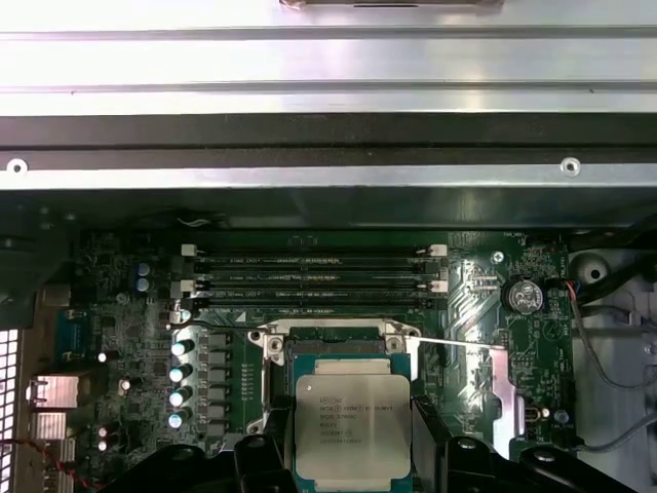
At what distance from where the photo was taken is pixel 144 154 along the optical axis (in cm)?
10.0

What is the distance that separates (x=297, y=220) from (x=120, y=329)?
0.128m

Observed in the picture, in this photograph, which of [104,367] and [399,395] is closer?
[399,395]

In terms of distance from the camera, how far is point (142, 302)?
0.246m

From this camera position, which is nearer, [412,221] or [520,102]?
[412,221]

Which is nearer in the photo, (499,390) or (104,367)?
(499,390)

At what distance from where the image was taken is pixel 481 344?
240 millimetres

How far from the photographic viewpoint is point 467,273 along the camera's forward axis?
0.245 meters

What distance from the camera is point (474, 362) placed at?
241 mm

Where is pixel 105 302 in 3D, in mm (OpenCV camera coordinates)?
(-137, 31, 246)

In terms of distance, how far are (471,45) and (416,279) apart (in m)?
0.168

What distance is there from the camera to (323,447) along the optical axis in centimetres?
14.6

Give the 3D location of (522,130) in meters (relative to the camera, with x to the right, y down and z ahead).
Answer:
(0.047, -0.029, 0.098)

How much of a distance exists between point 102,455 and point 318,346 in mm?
141

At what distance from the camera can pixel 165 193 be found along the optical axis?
107 millimetres

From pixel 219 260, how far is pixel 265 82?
0.126m

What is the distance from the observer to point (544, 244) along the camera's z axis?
24.7 centimetres

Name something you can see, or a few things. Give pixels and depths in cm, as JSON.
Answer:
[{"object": "motherboard", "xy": [472, 278], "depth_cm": 24.5}, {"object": "cpu", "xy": [351, 425], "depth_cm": 14.6}]
